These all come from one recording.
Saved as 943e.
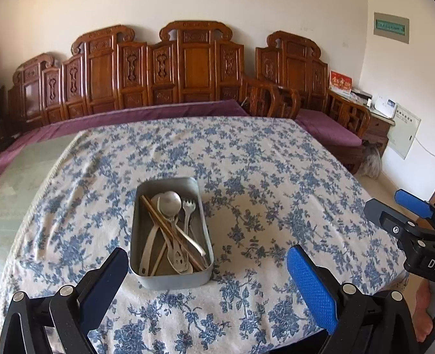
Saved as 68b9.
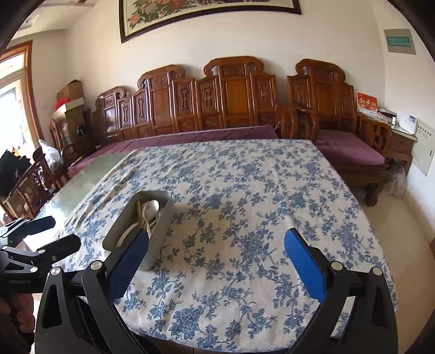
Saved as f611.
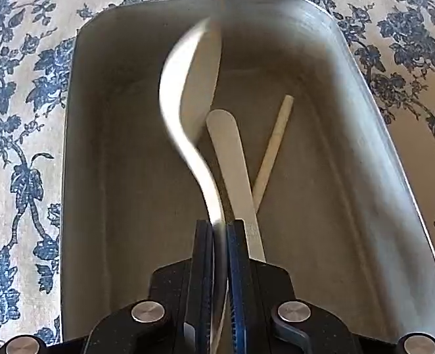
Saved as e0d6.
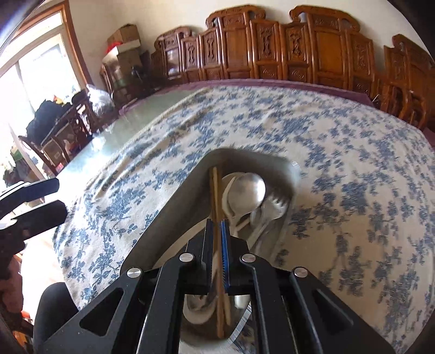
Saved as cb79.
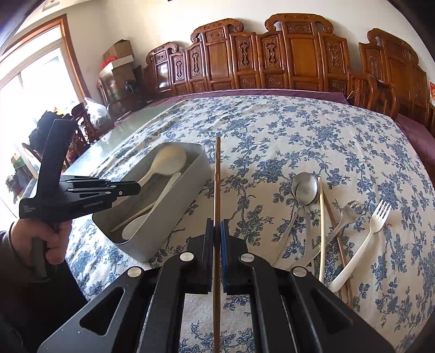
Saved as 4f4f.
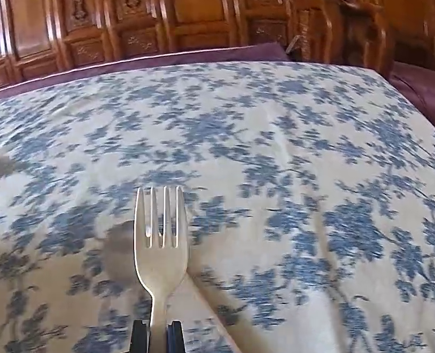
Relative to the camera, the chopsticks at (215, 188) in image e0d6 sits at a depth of 21.1 centimeters.
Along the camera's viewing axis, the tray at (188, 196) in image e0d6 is 20.1 centimeters out.
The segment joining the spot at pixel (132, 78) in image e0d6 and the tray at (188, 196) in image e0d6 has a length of 186.8 centimeters.
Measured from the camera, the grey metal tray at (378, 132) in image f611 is 14.9 centimeters away.
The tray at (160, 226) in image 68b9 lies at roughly 34.6 centimeters from the camera.
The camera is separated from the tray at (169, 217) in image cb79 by 21.8 centimeters.
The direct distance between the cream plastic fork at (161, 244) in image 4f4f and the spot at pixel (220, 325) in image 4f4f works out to 6.9 centimeters.
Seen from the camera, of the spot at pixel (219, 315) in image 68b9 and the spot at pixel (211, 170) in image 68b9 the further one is the spot at pixel (211, 170) in image 68b9.
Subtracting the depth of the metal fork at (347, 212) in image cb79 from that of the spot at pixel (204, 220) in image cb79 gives 7.1 centimeters.
